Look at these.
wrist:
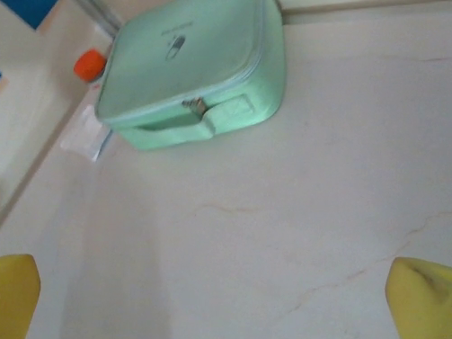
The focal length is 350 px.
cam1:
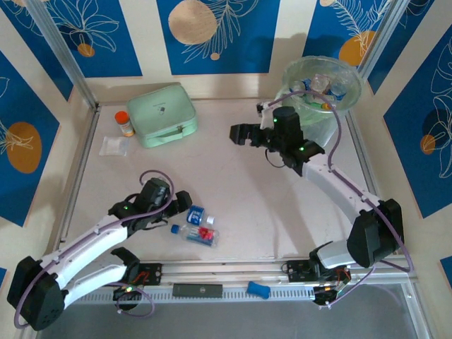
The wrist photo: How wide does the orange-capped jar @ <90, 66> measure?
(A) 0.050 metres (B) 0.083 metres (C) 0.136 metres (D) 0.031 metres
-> (A)
